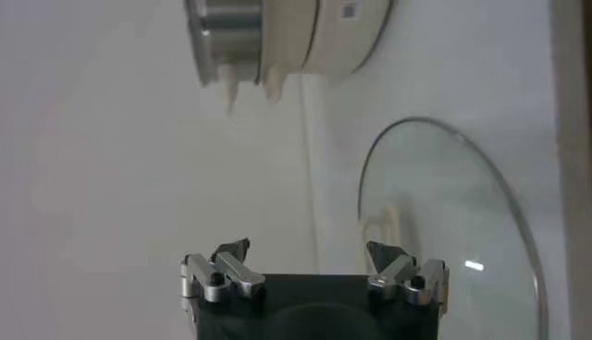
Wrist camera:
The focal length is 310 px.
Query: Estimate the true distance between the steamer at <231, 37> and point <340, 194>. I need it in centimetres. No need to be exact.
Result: 34
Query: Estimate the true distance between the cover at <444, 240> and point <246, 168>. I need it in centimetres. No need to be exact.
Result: 51
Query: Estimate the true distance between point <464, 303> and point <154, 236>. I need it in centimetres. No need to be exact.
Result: 64
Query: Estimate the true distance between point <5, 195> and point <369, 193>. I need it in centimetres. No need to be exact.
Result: 75
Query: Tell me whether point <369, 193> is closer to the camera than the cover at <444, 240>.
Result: no
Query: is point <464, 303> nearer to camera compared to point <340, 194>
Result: yes
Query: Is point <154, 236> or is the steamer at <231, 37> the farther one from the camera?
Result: point <154, 236>
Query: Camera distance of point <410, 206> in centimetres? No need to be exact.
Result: 35
